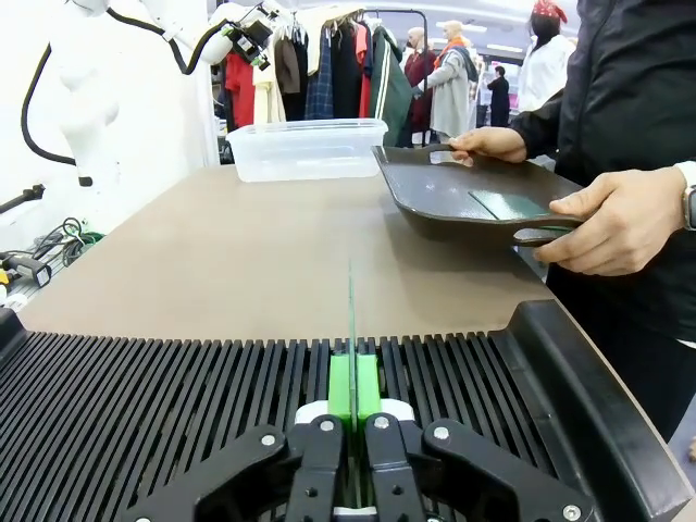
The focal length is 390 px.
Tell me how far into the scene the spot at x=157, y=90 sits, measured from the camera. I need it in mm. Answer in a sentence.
From the viewpoint of this photo, the spot at x=157, y=90 is 1650 millimetres away.
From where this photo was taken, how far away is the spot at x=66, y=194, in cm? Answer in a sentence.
The spot at x=66, y=194 has a depth from the camera of 131.5 centimetres.
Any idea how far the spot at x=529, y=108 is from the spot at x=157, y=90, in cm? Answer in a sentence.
The direct distance between the spot at x=529, y=108 and the spot at x=157, y=90 works out to 204.4 centimetres.
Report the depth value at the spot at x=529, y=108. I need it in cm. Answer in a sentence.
In this image, the depth of the spot at x=529, y=108 is roughly 200.9 centimetres.
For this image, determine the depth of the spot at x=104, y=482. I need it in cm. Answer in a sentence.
The camera is separated from the spot at x=104, y=482 by 15.6 centimetres.
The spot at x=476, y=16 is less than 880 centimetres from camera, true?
Yes.
